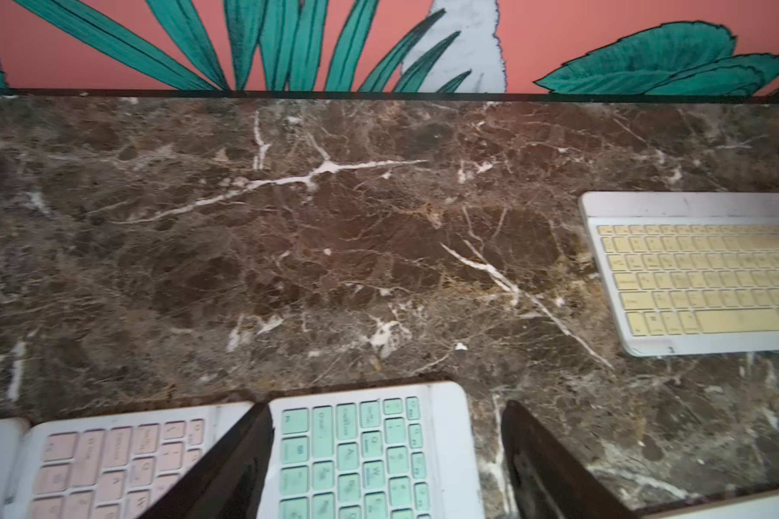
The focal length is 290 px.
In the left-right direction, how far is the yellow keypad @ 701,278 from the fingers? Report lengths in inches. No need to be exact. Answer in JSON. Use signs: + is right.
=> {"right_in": 12}
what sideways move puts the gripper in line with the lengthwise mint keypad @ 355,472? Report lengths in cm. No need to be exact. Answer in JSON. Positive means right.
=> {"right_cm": -2}
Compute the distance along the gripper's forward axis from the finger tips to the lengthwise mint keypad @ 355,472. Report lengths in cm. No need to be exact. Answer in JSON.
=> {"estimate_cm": 5}
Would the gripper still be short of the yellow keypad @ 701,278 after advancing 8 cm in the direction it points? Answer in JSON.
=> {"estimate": true}
